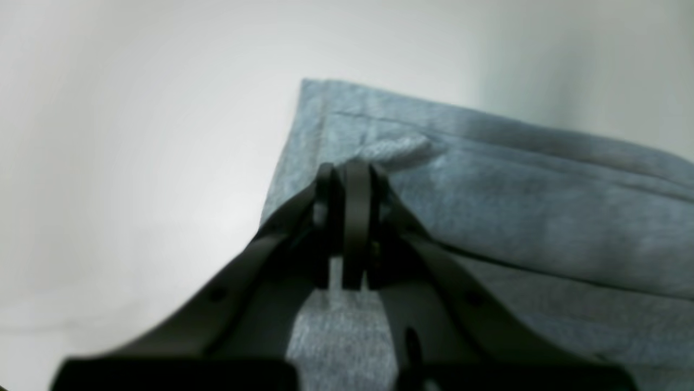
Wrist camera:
**Question:** Quick one: depth of the spot at column 417, row 65 in cm? Format: JSON
**Answer:** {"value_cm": 17}

**Question:** Any idea how far the spot at column 156, row 284 is from the spot at column 246, row 182 in cm? Format: JSON
**Answer:** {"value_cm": 9}

**Question:** What depth would a depth sensor at the camera report for the spot at column 139, row 260 in cm? Format: JSON
**Answer:** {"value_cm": 18}

